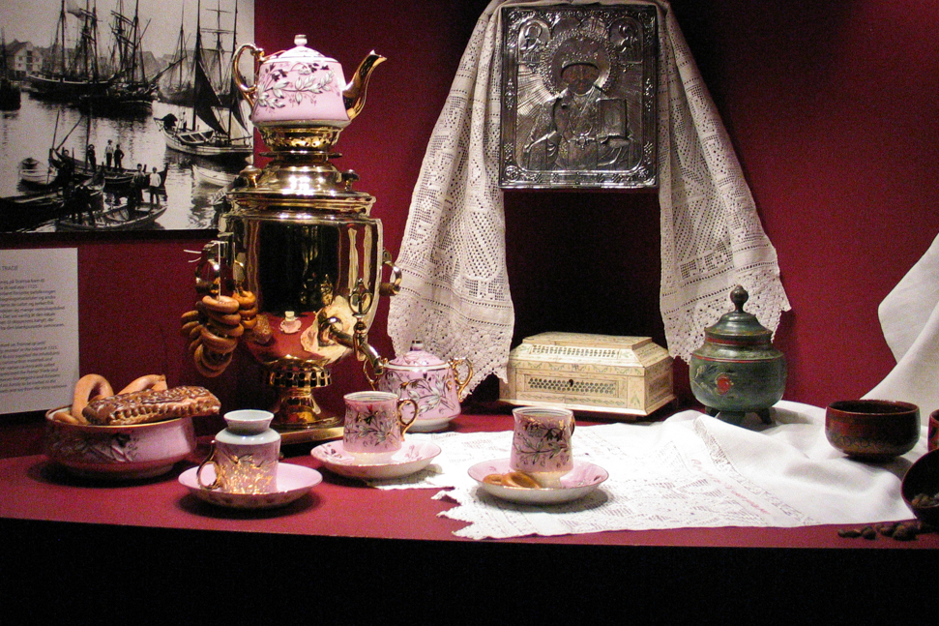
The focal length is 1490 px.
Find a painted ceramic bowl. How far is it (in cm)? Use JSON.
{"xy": [119, 447], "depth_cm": 177.0}
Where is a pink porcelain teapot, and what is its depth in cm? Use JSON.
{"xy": [302, 87], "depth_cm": 192.6}
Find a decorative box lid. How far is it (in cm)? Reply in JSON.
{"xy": [589, 349], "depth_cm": 212.7}
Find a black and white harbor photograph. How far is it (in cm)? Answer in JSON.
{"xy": [75, 94], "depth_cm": 189.1}
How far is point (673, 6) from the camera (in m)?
2.178
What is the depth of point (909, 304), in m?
1.977
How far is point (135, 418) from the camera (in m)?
1.785
